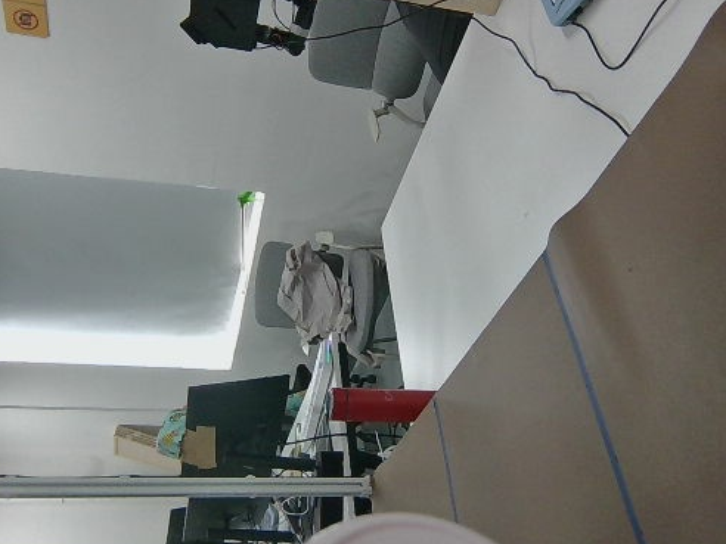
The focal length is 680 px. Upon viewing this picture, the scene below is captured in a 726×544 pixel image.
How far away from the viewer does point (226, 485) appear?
4.407 ft

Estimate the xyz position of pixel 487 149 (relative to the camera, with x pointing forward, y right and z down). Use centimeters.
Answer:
(124.1, 22.7, -22.4)

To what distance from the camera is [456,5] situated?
1.215 meters

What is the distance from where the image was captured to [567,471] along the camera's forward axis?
76.0cm

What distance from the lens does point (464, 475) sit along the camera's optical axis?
101.4cm

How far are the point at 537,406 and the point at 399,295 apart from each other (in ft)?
2.788

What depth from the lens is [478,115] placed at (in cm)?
128.5

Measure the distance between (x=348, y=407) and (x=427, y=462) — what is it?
8.66 inches

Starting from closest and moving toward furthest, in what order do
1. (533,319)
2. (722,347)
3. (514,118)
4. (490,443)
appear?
(722,347), (533,319), (490,443), (514,118)

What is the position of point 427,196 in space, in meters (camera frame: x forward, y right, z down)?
(1.529, 0.144, -0.169)

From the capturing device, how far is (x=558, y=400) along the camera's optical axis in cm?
78.7

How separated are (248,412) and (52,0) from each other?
1695mm

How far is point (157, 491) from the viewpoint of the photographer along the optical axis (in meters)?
1.310

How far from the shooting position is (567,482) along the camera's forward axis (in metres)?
0.759

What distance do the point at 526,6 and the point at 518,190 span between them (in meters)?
0.313

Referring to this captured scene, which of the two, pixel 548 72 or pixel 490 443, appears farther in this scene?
pixel 548 72

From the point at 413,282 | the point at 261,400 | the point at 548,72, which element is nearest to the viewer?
the point at 548,72

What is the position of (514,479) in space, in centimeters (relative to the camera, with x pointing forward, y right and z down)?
(87.4, 19.1, 26.2)

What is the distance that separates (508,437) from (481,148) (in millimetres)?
584

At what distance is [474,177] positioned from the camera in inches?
50.82

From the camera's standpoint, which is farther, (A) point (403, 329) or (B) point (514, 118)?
(A) point (403, 329)

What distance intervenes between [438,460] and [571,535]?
0.375m

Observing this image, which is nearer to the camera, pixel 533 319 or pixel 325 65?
pixel 533 319
